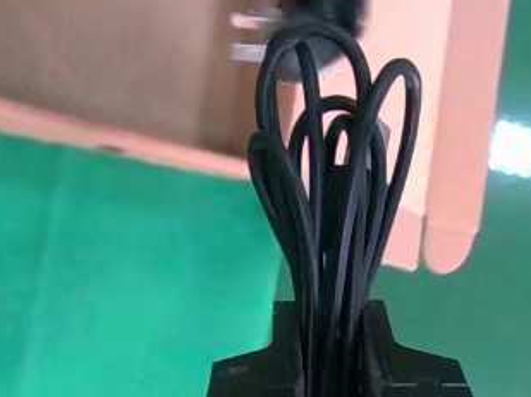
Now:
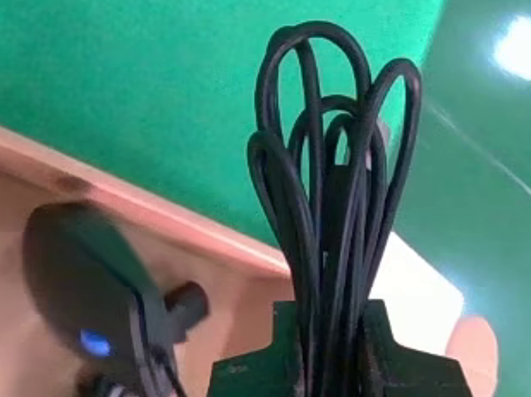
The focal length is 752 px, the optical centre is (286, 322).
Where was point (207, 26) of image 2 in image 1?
out of view
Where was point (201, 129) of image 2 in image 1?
out of view
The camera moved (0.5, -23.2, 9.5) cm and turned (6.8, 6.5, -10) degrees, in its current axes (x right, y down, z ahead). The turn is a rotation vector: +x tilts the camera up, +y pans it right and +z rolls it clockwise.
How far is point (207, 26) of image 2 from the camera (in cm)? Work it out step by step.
Match in image 1: out of view, so can't triangulate
Depth by eye: about 37.5 cm
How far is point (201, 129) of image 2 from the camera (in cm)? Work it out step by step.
Match in image 1: out of view, so can't triangulate
Depth by eye: about 38.0 cm
